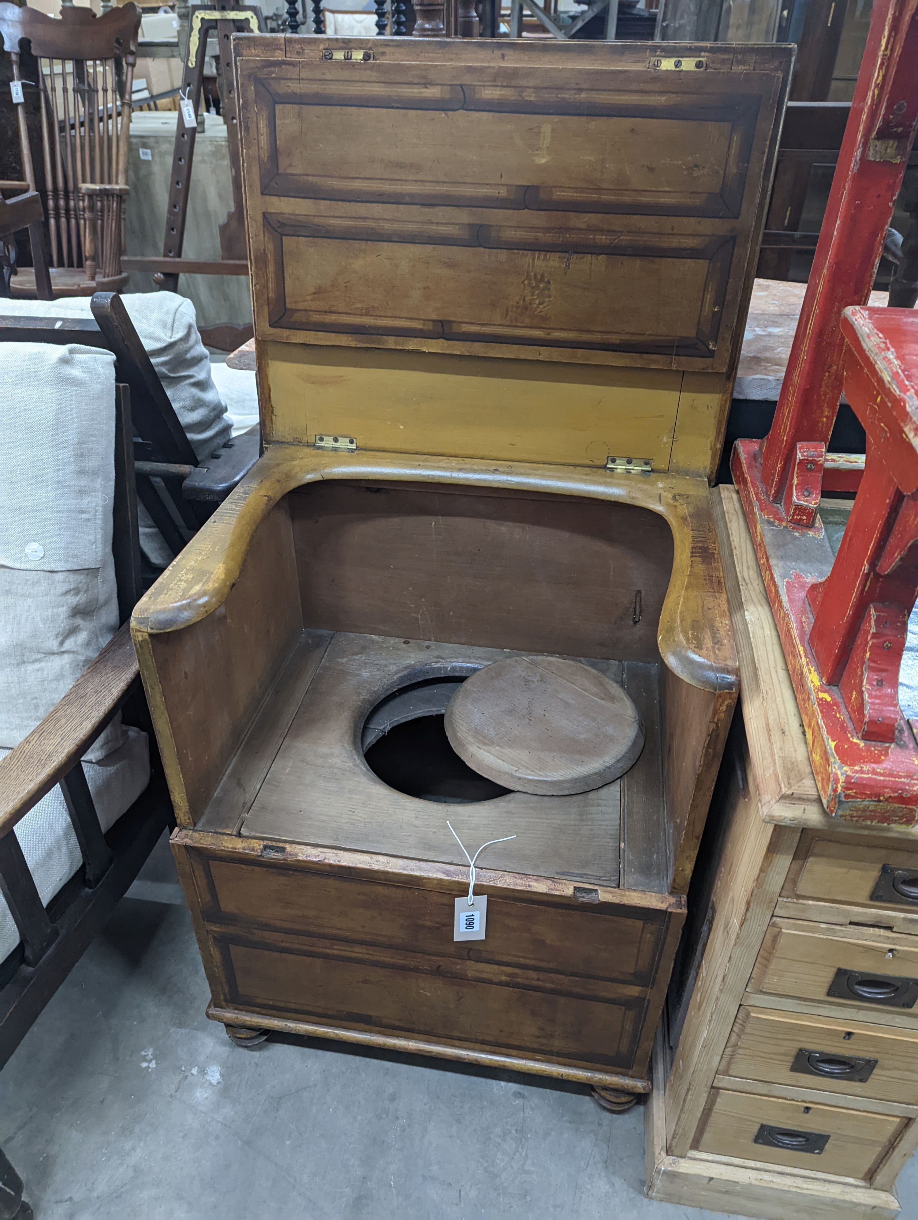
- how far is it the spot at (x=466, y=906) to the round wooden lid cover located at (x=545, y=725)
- 26.6 cm.
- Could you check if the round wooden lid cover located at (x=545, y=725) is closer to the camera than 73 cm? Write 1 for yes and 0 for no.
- 0
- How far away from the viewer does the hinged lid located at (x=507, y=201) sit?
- 115.3 cm.
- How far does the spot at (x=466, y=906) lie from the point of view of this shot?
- 113.6 cm.
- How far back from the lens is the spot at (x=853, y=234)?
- 100.8 cm.
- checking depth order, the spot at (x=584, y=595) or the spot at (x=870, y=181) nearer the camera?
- The spot at (x=870, y=181).
